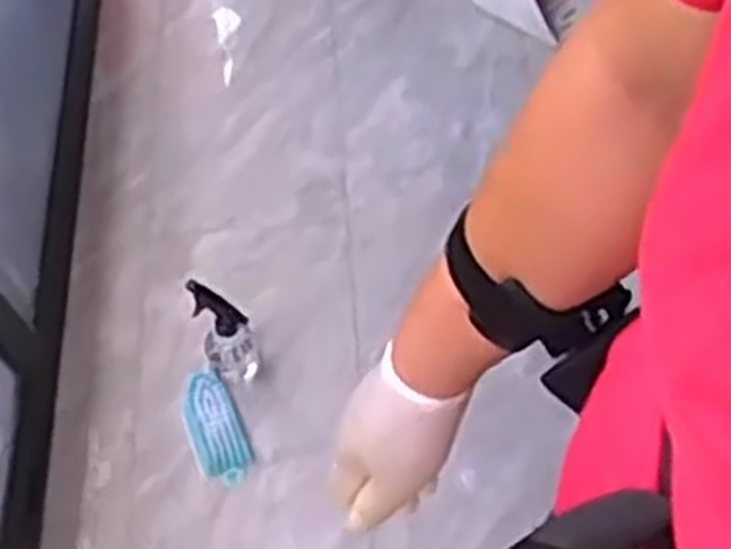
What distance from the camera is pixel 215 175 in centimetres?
164.9

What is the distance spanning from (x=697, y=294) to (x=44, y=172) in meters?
1.404

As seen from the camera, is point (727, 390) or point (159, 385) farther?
point (159, 385)

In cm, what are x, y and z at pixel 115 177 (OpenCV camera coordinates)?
(-36.6, -14.2, 164.0)

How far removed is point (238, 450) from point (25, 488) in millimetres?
263

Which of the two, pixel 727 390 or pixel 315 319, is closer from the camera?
pixel 727 390

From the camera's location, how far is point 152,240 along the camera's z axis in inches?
61.57

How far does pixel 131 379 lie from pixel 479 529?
47.8 cm

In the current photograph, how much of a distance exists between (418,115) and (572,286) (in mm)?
1196

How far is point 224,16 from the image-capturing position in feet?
6.039

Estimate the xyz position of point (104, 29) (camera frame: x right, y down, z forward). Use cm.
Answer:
(-42.5, -39.8, 182.8)

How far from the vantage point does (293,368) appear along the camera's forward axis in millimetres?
1439

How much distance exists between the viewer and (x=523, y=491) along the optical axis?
129.7 centimetres

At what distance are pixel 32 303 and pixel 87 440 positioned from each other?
20.2 centimetres

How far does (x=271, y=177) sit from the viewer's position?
164.7 centimetres

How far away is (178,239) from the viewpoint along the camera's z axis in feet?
5.137

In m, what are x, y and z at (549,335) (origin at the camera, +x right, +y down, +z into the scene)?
(0.083, 0.028, 0.536)

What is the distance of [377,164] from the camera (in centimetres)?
163.8

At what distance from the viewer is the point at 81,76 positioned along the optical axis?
5.662 feet

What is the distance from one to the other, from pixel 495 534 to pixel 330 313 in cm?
38.7
